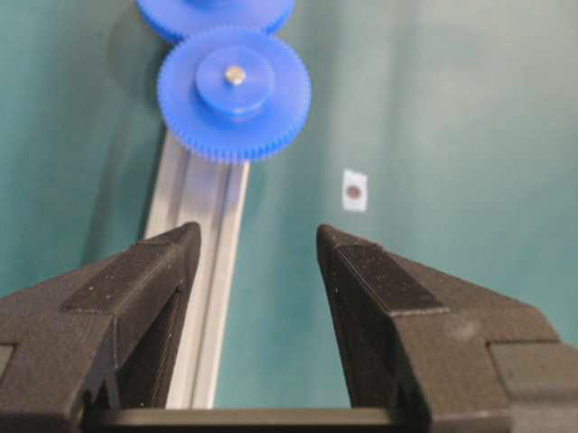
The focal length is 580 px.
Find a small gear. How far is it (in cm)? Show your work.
Location: (175, 18)
Opposite edges: (147, 22), (284, 22)
Apparent span = 284 − 147 = 137 px
Actual span ≈ 10.6 cm
Depth = focal length × actual span ÷ apparent span = 580 × 10.6 ÷ 137 = 44.9 cm
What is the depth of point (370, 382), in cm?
12.3
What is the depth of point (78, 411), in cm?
8.7
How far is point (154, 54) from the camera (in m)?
0.48
